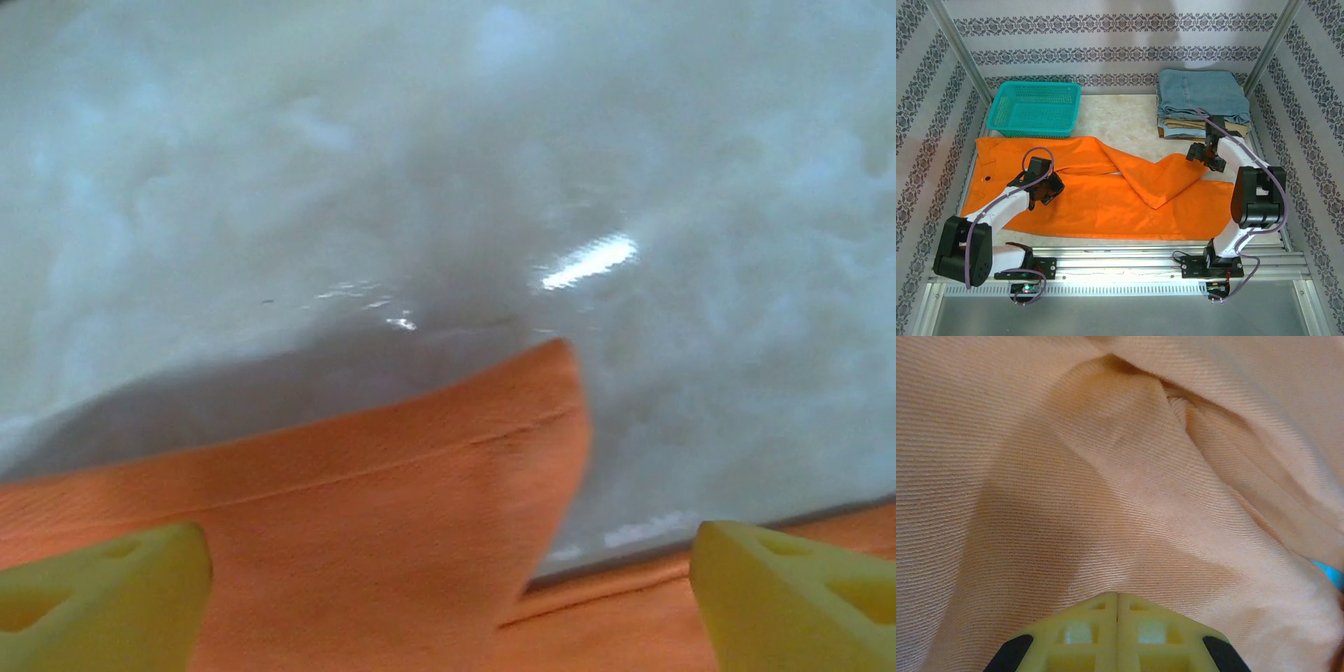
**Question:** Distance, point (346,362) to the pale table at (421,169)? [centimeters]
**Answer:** The Euclidean distance from point (346,362) to the pale table at (421,169) measures 5.3 centimeters.

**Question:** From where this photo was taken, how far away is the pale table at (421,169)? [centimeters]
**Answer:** From the viewpoint of this photo, the pale table at (421,169) is 13.6 centimeters away.

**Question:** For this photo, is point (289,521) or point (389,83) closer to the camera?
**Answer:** Of point (289,521) and point (389,83), the shallower in depth is point (289,521).

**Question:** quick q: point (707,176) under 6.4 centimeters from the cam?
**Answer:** Nope

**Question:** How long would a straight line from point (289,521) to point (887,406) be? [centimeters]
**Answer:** The estimated distance from point (887,406) to point (289,521) is 14.7 centimeters.

